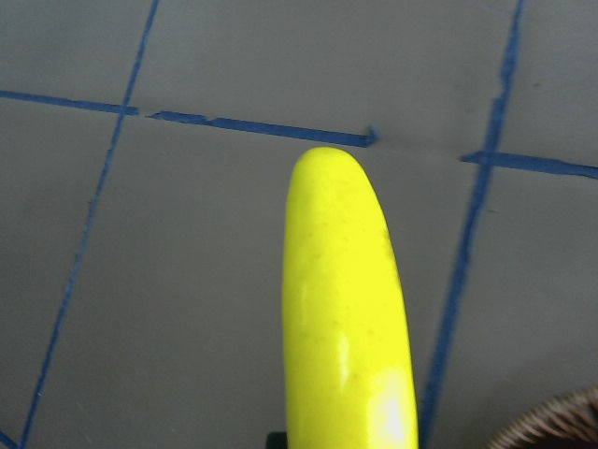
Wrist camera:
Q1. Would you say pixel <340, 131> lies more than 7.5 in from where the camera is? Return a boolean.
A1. true

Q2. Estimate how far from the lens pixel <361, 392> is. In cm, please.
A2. 11.5 cm

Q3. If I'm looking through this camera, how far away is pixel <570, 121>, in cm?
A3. 29.4 cm

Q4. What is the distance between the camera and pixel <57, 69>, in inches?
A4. 22.7 in

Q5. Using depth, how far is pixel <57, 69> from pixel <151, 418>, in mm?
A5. 464 mm

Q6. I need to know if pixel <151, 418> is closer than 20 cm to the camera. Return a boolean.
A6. false

